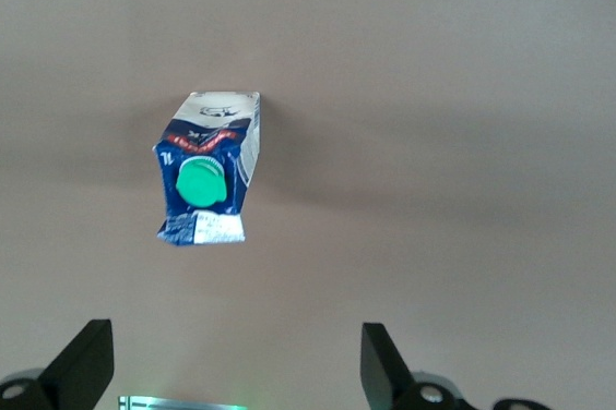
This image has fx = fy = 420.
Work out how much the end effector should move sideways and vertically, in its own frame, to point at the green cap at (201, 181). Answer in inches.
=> Left 1.3 inches, then up 1.8 inches.
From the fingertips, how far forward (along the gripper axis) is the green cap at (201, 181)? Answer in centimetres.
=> Approx. 12.3 centimetres.
